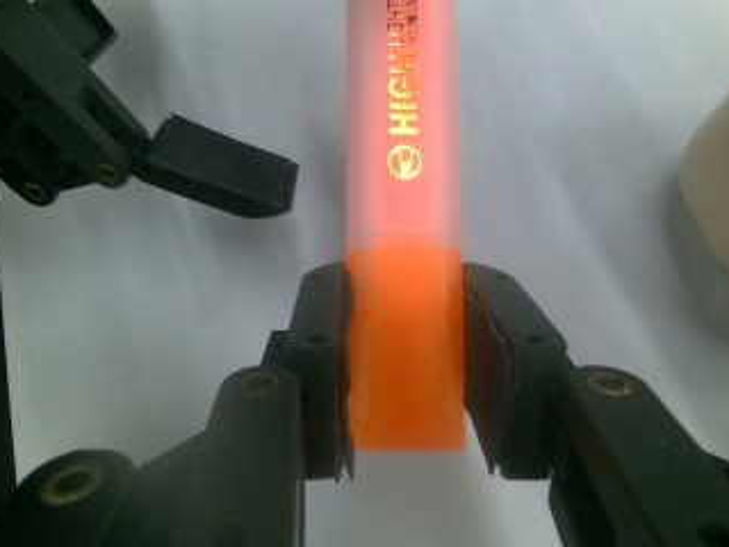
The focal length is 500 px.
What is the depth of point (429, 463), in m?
0.150
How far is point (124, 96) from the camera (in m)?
0.202
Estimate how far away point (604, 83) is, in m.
0.176
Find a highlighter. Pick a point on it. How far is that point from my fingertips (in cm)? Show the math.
Where the fingertips would meet: at (397, 310), depth ≈ 11.2 cm
Highlighter: at (404, 260), depth ≈ 8.5 cm
Forward = object depth − fingertip depth = 8.5 − 11.2 = -2.7 cm
Right of the fingertips ≈ -0.1 cm
Down from the fingertips ≈ -1.1 cm
Straight-line distance = √(forward² + right² + down²) = √((-2.7)² + (-0.1)² + (-1.1)²) = 2.9 cm
